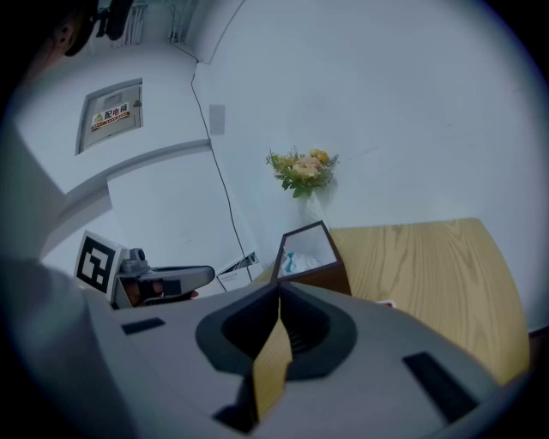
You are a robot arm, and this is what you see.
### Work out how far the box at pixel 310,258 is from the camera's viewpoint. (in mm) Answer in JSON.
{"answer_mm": 270}

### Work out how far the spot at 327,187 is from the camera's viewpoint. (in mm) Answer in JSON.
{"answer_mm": 425}

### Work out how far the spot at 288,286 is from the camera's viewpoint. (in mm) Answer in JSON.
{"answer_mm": 96}

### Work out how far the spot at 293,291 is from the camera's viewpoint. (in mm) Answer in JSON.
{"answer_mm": 87}

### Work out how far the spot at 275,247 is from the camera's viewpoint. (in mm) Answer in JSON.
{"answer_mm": 816}

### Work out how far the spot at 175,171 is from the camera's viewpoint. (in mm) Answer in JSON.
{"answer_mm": 609}

